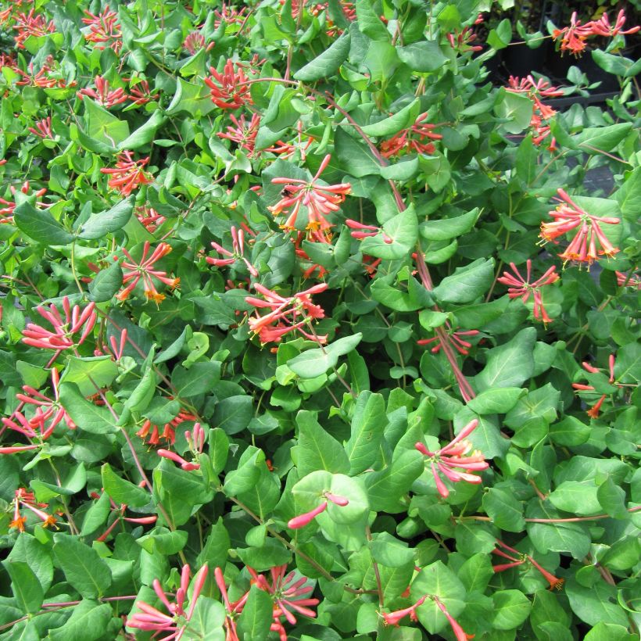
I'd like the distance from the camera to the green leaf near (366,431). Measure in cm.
77.8 centimetres.
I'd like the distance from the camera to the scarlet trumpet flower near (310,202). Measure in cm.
94.3 centimetres.
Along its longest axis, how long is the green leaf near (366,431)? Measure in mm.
62 millimetres.
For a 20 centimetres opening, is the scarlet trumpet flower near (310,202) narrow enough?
Yep.
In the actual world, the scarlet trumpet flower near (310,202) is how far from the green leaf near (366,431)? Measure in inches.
10.2 inches.
